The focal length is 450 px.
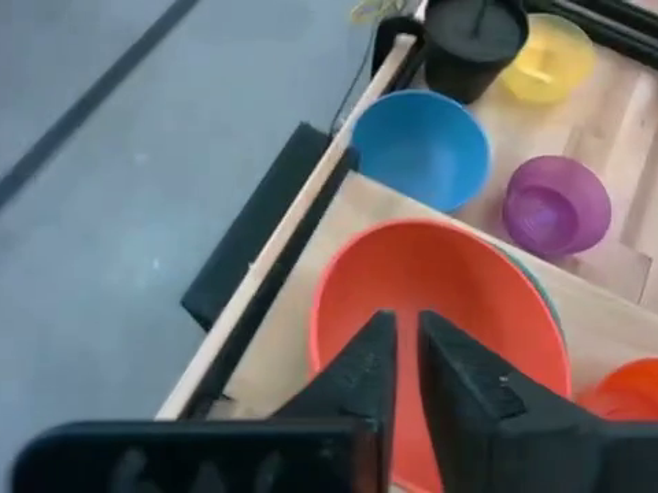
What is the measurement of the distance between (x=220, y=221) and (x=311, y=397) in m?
1.434

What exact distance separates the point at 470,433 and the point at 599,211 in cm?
50.3

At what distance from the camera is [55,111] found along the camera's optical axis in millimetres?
1595

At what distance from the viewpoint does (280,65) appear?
64.82 inches

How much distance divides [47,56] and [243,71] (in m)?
0.699

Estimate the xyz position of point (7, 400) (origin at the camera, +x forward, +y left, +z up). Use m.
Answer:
(1.294, 0.885, -0.427)

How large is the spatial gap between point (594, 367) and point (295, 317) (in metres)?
0.225

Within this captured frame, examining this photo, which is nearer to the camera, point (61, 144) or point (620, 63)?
point (620, 63)

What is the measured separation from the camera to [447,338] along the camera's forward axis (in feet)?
0.276

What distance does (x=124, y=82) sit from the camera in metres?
1.630

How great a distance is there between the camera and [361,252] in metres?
0.262

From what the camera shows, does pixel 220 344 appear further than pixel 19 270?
No

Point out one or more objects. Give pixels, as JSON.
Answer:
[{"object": "teal bowl", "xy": [544, 297]}]

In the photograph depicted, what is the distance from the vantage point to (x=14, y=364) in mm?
1325

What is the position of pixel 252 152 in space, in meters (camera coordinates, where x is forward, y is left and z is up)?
(1.530, 0.252, 0.317)

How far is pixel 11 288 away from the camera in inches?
55.09

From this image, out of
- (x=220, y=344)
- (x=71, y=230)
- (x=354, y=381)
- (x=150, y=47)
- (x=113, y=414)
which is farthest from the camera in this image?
(x=150, y=47)

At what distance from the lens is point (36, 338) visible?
1347 millimetres
